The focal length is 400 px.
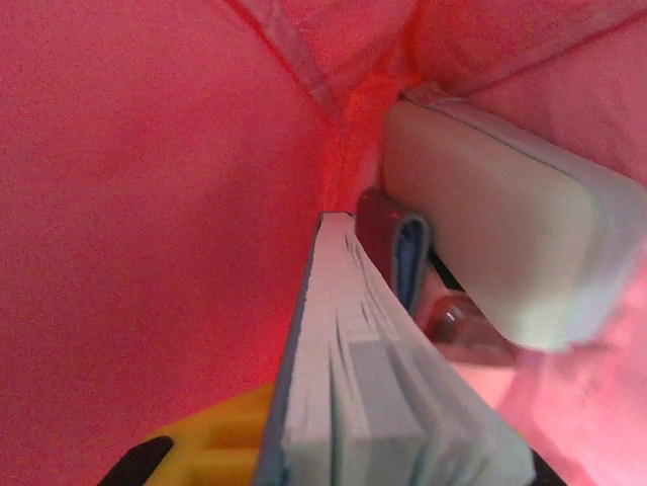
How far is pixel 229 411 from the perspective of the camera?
7.3cm

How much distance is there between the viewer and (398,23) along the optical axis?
0.229 metres

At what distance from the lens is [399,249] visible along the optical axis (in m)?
0.208

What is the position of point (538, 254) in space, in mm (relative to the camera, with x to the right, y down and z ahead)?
(75, 4, 139)

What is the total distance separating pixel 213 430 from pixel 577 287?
0.128m

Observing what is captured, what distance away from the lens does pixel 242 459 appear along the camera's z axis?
0.195 ft

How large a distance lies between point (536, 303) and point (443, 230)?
62mm

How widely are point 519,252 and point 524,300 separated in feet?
0.061

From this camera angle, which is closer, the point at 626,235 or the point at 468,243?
the point at 626,235

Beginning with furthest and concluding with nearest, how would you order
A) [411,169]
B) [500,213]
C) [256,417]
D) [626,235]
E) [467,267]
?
[411,169] → [467,267] → [500,213] → [626,235] → [256,417]

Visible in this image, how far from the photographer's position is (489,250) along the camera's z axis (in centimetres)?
16.1

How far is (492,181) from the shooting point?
6.20 inches

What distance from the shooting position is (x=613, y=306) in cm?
14.0

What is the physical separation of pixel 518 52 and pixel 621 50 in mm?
46

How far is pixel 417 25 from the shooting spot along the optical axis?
0.754 feet

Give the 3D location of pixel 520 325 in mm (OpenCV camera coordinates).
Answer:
(76, 32, 153)

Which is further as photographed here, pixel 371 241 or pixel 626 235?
pixel 371 241

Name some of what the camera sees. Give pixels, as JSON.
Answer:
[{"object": "teal book", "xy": [338, 395]}]
